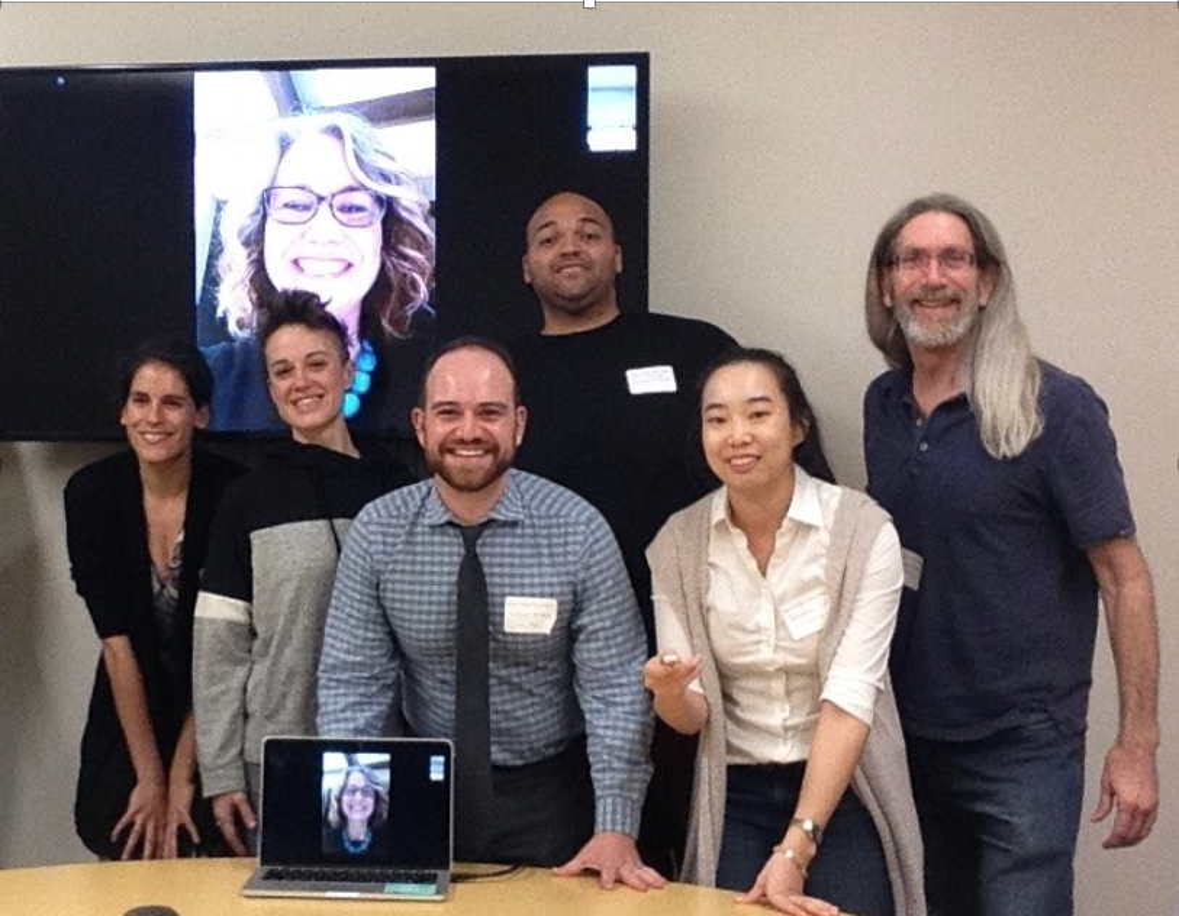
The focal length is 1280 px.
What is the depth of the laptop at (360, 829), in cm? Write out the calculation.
Endpoints: (259, 820), (453, 818)
Physical size ~ 29.4 cm
Size in pixels = sqrt((453 - 259)**2 + (820 - 818)**2) = 194 px
Distance = focal length * physical size / size in pixels = 1280 * 29.4 / 194 = 194.0 cm
